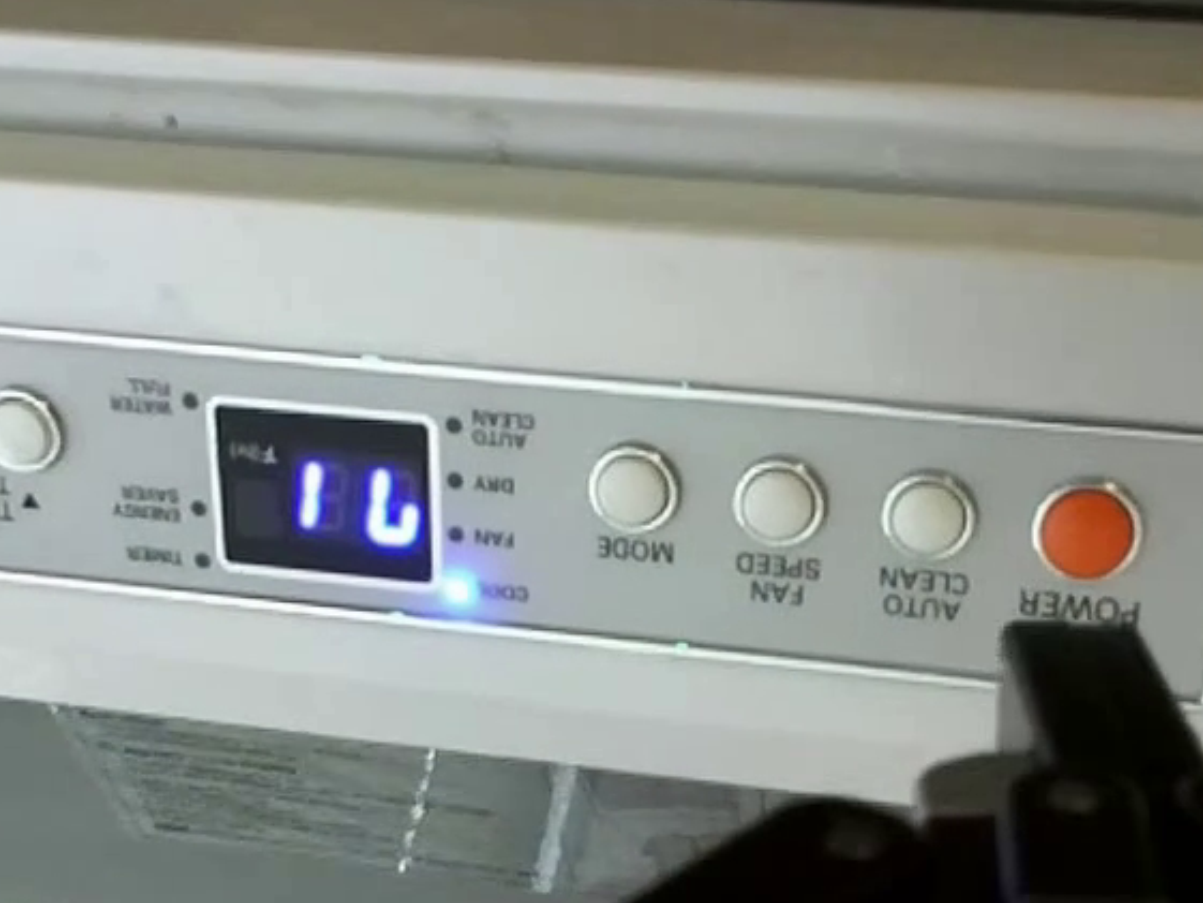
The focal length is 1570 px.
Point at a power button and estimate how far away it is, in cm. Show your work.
Position in the image: (1088, 530)
Endpoints: (1034, 533), (1139, 533)
Apparent span = 1139 - 1034 = 105 px
Actual span ~ 1.7 cm
Depth = focal length * actual span / apparent span = 1570 * 1.7 / 105 = 25.4 cm
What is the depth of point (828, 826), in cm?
12.0
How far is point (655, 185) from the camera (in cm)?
26.7
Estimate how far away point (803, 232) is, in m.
0.256
